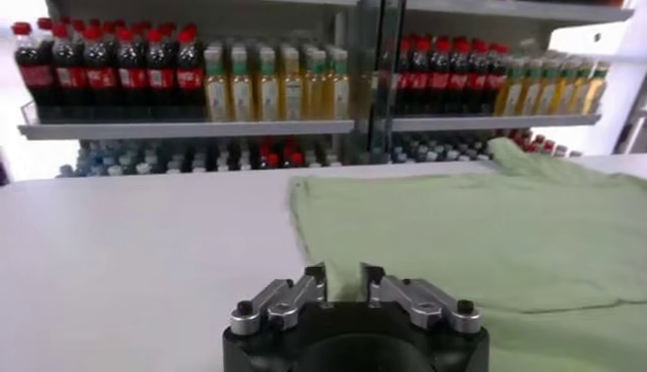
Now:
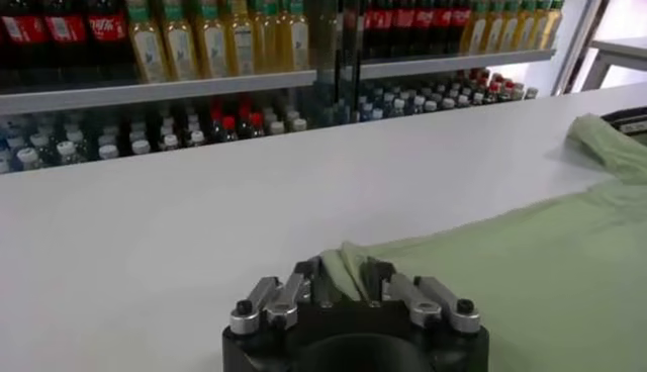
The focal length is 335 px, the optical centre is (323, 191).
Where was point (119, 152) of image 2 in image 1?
hidden
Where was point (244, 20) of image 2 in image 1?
[295, 76]
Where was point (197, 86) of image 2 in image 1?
[252, 127]
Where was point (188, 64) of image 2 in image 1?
[246, 109]
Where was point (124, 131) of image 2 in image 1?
[188, 159]
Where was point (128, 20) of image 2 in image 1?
[205, 74]
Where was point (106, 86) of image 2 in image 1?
[180, 122]
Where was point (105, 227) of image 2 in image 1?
[156, 212]
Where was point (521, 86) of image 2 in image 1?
[564, 148]
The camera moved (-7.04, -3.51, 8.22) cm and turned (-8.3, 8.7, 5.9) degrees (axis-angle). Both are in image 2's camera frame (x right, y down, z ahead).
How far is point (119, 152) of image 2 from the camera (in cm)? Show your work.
Same point in image 1: hidden, so can't triangulate
Depth ≈ 86.5 cm
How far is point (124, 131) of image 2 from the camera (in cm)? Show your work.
Same point in image 1: (188, 159)
Lens distortion: small
Without the rotation = (188, 159) rotated by (8.3, -8.7, -5.9) degrees = (115, 123)
Shift in x = 115 - 124 = -9 px, too small to triangulate
Depth ≈ 92.3 cm
